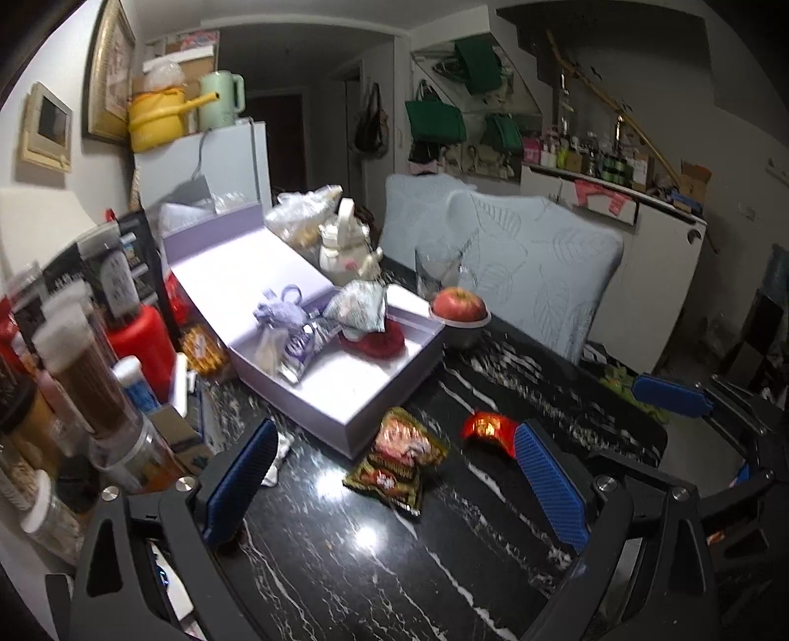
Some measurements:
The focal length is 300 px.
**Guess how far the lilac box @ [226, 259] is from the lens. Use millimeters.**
473

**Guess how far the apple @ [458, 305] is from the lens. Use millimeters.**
426

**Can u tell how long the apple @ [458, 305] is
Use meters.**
0.080

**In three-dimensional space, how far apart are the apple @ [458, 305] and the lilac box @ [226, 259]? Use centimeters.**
40.7

